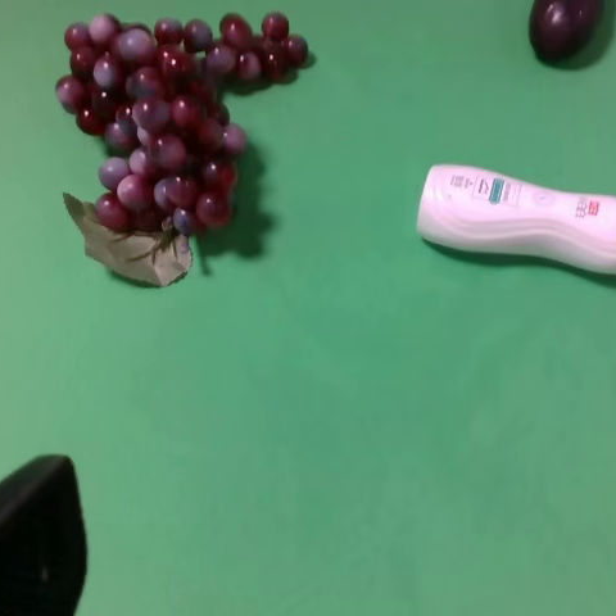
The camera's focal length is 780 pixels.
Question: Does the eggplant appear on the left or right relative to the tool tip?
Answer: right

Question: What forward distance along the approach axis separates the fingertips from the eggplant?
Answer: 0.349m

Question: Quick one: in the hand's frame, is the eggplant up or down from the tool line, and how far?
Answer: up 0.053m

